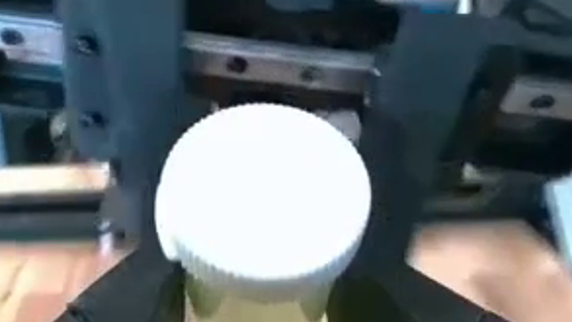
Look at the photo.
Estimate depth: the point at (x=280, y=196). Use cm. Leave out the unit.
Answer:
8.7
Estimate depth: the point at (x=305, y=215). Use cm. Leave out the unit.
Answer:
8.6
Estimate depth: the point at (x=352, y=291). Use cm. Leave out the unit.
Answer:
9.2
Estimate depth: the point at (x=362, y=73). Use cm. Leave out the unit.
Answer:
14.9
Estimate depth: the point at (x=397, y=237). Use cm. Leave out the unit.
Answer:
13.7
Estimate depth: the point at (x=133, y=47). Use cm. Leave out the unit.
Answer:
13.9
